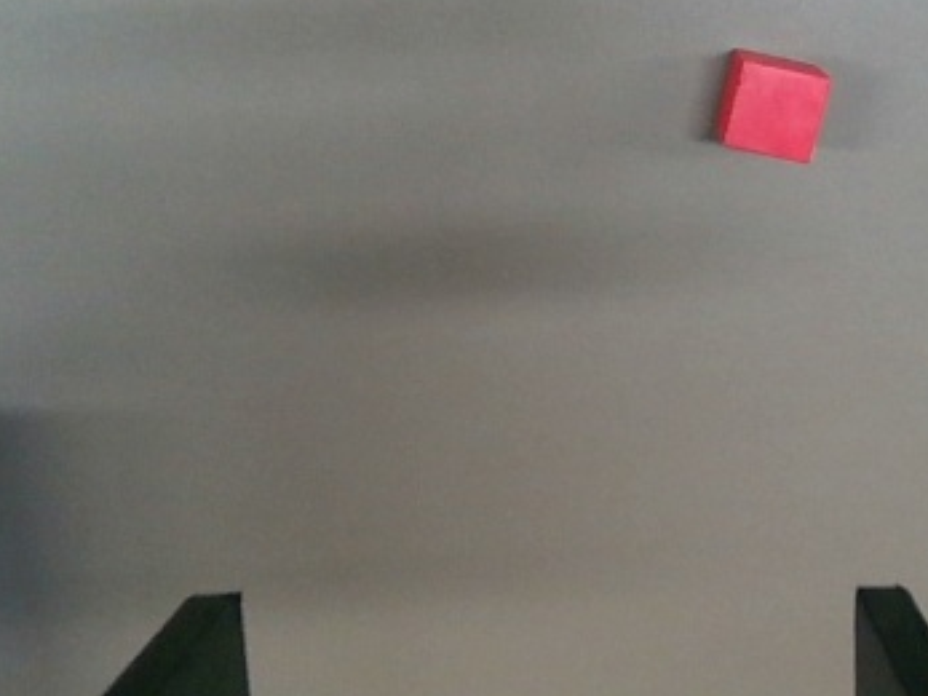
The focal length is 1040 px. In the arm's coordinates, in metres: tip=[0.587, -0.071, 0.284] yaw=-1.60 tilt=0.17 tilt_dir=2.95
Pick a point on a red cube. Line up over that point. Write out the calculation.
Red cube: pixel (771, 95)
Where the gripper would land: (606, 182)
Gap right in the picture ≈ 0.066 m
Gap up in the picture ≈ 0.042 m
Picture right, in the arm's axes = (cos(yaw), sin(yaw)) = (cos(-1.60), sin(-1.60)) = (-0.029, -1.000)
Picture up, in the arm's axes = (-sin(yaw), cos(yaw)) = (1.000, -0.029)
Move = gap right × picture right + gap up × picture up = 0.066 × (-0.029, -1.000) + 0.042 × (1.000, -0.029) = (0.040, -0.067) m
Target = tip + move = (0.587, -0.071) + (0.040, -0.067) = (0.627, -0.138) m
Distance to move = √(0.040² + (-0.067)²) = 0.078 m
Lined up to begin with (within 0.02 m)? 0.078 ≥ 0.02, so no
